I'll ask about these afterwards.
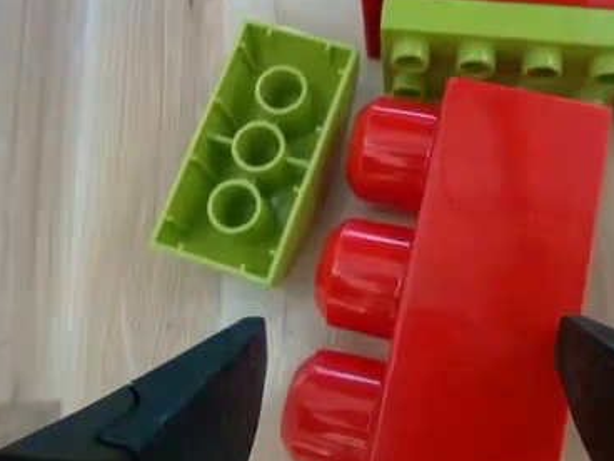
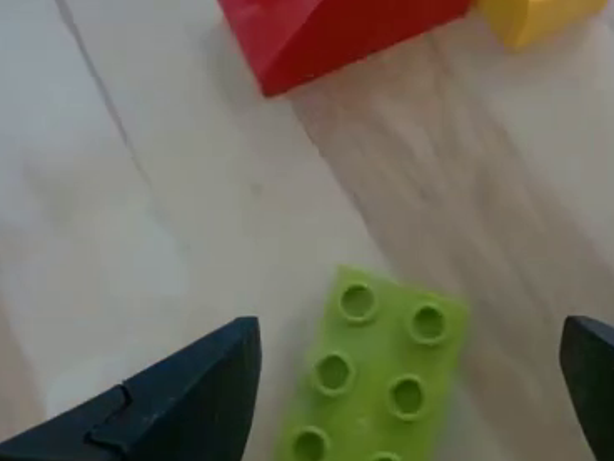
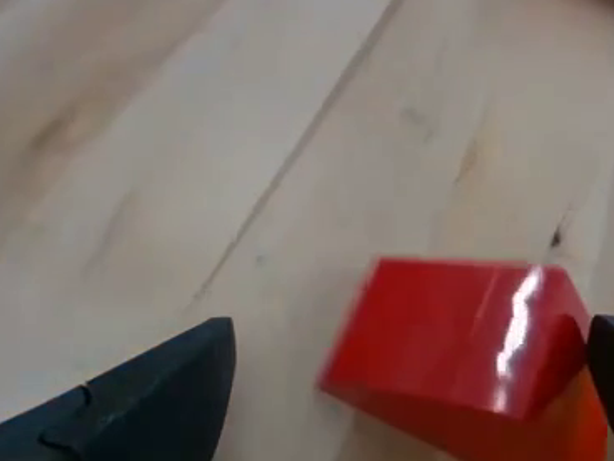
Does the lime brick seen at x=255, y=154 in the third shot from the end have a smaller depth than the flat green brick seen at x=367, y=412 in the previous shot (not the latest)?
No
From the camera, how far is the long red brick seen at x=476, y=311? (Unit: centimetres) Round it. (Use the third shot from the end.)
11cm
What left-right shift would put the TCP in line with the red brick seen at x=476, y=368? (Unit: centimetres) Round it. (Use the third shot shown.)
Right 1cm
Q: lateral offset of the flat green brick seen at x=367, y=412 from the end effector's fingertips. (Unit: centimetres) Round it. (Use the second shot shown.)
Left 1cm
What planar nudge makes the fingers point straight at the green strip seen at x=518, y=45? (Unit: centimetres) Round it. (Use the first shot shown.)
Right 2cm, up 6cm
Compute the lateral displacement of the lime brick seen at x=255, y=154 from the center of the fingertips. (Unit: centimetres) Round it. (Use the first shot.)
Left 4cm
